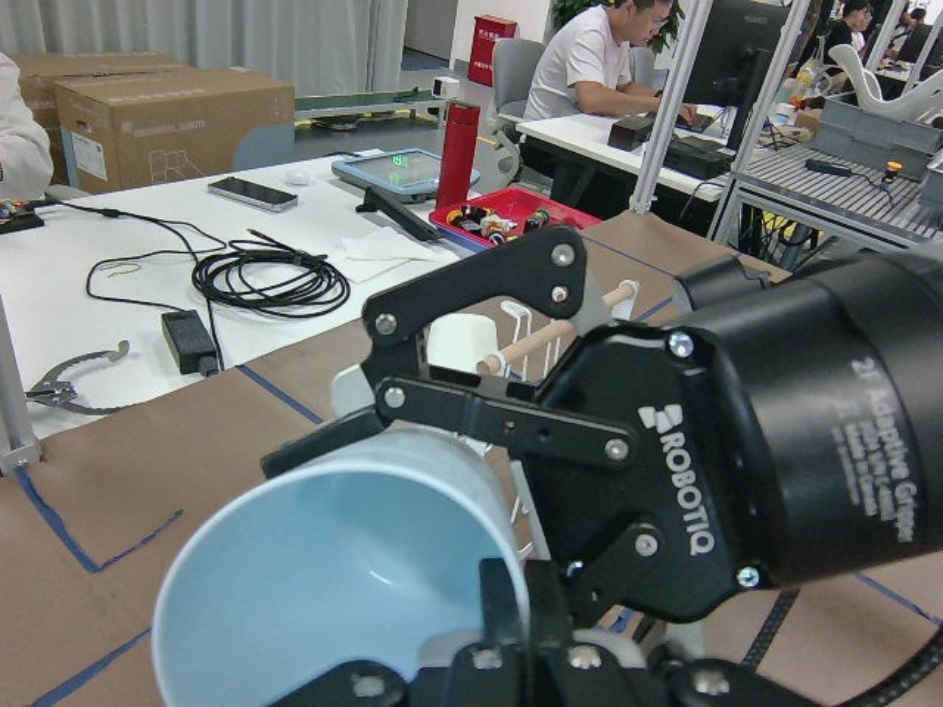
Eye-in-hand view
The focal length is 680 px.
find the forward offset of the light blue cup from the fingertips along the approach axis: 0.044 m.
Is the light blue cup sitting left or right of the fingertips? Left.
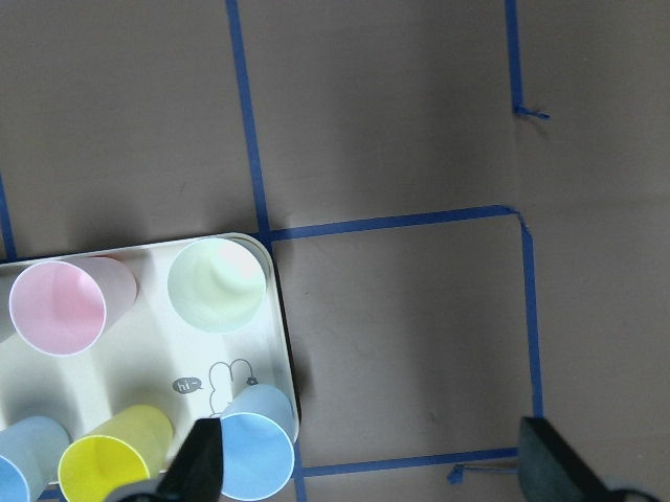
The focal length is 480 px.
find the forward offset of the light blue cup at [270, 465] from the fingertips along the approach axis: 0.250 m.
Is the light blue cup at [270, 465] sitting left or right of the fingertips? Left.
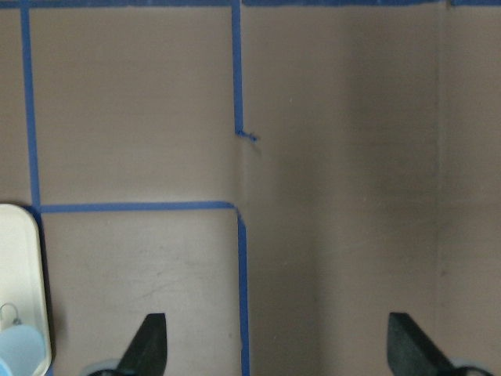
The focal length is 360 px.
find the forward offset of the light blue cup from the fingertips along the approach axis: 0.232 m.
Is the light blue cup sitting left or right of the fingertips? Left.
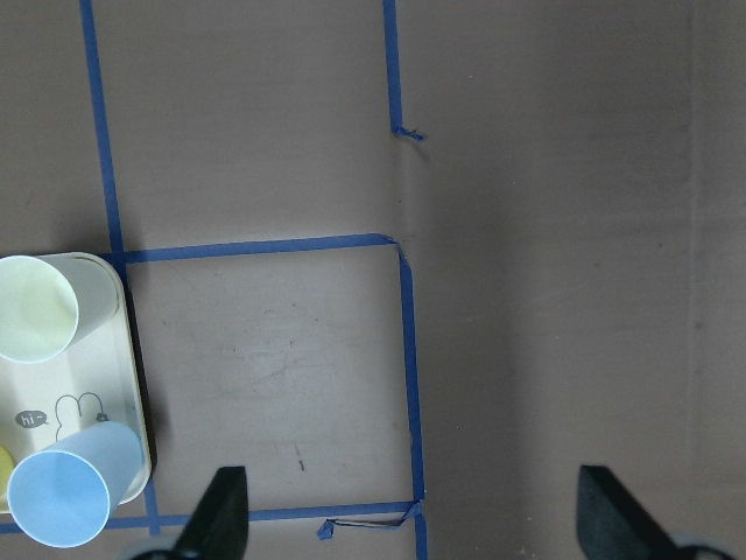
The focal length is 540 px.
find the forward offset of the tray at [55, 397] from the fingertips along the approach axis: 0.305 m.
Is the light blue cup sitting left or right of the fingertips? Left.
